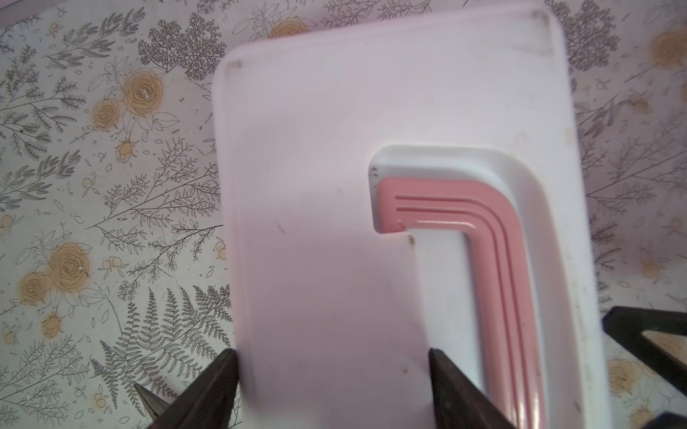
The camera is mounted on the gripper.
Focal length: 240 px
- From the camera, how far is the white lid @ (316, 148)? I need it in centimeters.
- About 9.4cm
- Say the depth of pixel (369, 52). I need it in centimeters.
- About 9.5cm
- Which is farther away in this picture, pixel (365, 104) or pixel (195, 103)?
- Pixel (195, 103)
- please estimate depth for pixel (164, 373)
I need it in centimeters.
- About 22.5cm
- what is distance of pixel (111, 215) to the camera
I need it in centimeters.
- About 23.1cm
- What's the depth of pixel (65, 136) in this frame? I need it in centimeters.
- About 23.5cm
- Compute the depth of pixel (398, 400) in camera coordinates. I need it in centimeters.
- About 8.8cm
